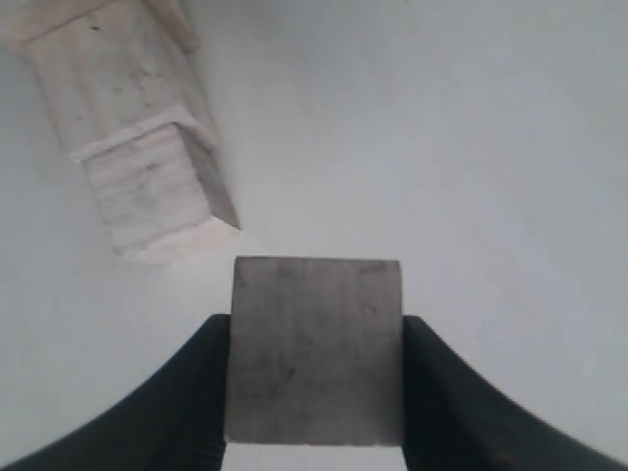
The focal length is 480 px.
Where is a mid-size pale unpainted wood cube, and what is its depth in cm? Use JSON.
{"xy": [162, 198], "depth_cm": 22.2}
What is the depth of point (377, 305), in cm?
10.3
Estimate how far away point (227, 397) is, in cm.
9.9
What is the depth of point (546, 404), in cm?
23.1
